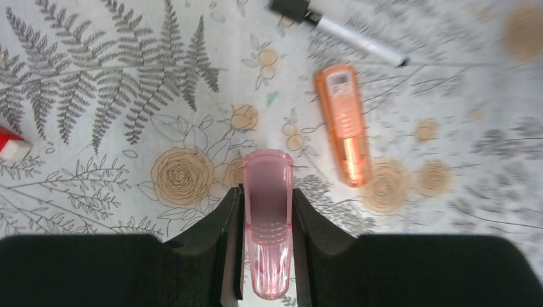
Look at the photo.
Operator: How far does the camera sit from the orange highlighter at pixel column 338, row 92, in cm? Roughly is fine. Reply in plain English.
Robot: The camera sees the orange highlighter at pixel column 338, row 92 at a depth of 18 centimeters.
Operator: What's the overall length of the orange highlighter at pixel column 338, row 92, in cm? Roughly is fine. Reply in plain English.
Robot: The maximum extent of the orange highlighter at pixel column 338, row 92 is roughly 8 centimeters.
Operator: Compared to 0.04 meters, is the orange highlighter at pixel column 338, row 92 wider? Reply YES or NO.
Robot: NO.
